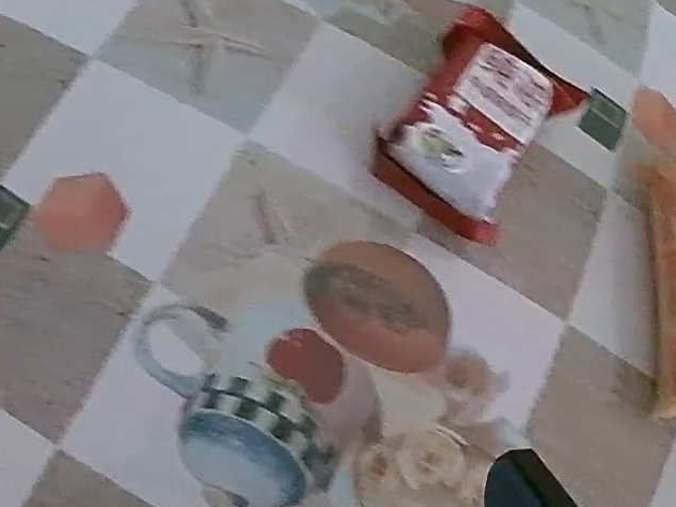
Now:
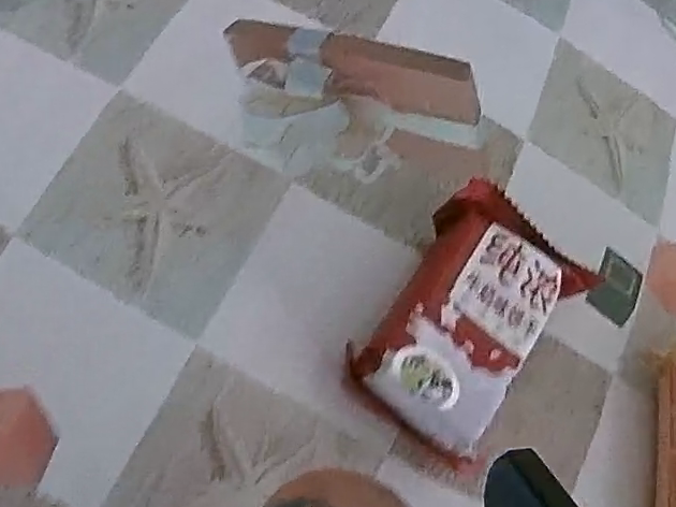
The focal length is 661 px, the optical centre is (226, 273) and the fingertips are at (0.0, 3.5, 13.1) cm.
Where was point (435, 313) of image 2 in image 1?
[445, 101]
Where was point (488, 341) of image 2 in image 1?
[491, 125]
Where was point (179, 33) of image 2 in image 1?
out of view
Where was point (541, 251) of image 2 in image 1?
[531, 66]
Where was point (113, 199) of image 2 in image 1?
[175, 30]
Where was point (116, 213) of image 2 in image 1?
[178, 40]
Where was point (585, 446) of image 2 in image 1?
[587, 247]
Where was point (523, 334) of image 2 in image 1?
[521, 125]
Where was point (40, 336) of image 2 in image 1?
[112, 133]
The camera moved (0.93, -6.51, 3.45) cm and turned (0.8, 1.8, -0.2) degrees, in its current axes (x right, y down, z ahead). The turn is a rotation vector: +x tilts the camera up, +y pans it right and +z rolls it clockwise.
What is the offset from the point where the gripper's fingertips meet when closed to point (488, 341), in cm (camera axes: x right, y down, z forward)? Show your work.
In image 1: (491, 125)
Lens distortion: too large to triangulate
Depth ~ 17.4 cm
Right of the camera ~ 7.3 cm
Down from the camera ~ 1.9 cm
Offset = (right, down, depth) - fingertips = (7.3, 1.9, 17.4) - (0.0, 3.5, 13.1) = (7.3, -1.6, 4.3) cm
Between the fingers? no
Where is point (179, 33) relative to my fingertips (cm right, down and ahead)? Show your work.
In image 1: out of view, so can't triangulate
Depth ~ 22.2 cm
Right of the camera ~ -1.7 cm
Down from the camera ~ -8.4 cm
Offset = (right, down, depth) - fingertips = (-1.7, -8.4, 22.2) - (0.0, 3.5, 13.1) = (-1.7, -11.9, 9.1) cm
Between the fingers? no
